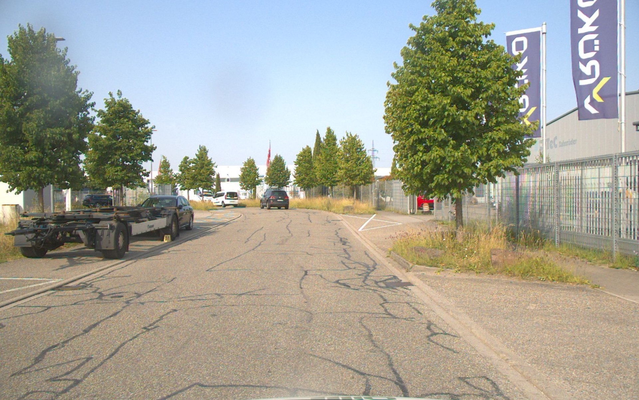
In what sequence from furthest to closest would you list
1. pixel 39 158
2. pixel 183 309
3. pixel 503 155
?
pixel 39 158
pixel 503 155
pixel 183 309

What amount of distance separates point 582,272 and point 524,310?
327cm

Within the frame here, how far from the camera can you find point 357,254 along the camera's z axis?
14422 millimetres

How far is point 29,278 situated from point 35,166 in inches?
244

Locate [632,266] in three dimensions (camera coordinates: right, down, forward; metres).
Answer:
(5.77, 1.24, 10.07)

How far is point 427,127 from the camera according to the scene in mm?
11624

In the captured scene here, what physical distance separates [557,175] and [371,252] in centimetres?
510

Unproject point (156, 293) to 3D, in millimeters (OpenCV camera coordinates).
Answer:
(-2795, 1526, 8913)

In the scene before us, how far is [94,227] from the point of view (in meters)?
13.1

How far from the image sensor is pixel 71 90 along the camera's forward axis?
16.1 meters

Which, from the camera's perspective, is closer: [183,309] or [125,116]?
[183,309]

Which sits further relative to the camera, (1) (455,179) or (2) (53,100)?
(2) (53,100)

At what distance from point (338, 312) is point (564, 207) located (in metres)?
8.59

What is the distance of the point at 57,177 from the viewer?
1599 centimetres

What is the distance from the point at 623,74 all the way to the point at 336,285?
7803mm

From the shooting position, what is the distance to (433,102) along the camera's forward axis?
10.8m

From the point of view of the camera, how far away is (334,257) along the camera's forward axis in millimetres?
13576

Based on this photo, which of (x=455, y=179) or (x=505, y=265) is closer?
(x=505, y=265)

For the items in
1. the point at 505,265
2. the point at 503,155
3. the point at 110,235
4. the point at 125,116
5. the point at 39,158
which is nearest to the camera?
the point at 505,265

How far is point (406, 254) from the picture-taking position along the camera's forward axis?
39.4 ft

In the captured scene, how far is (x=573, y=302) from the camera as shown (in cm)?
730

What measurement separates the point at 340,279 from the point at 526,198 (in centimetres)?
830

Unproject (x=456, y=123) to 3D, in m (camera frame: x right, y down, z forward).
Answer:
(2.70, -1.43, 11.02)
